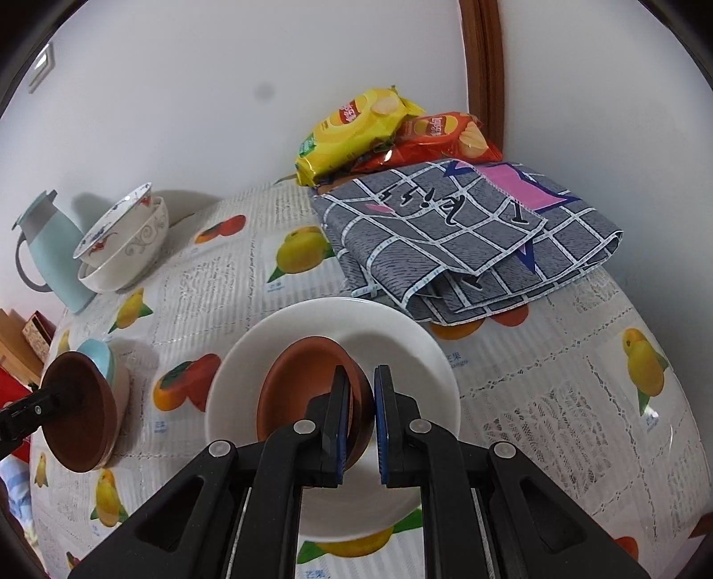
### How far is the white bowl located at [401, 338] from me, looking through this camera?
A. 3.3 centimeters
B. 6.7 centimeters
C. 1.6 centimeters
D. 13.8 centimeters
D.

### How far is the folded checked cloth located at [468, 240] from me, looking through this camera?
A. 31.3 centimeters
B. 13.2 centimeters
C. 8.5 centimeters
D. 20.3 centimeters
D.

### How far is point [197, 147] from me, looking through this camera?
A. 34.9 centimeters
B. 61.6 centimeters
A.

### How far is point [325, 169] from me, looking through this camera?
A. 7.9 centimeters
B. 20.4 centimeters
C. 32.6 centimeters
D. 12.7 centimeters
C.

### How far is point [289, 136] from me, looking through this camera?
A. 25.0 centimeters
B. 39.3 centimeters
B.

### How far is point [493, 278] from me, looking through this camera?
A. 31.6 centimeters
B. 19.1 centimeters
B.

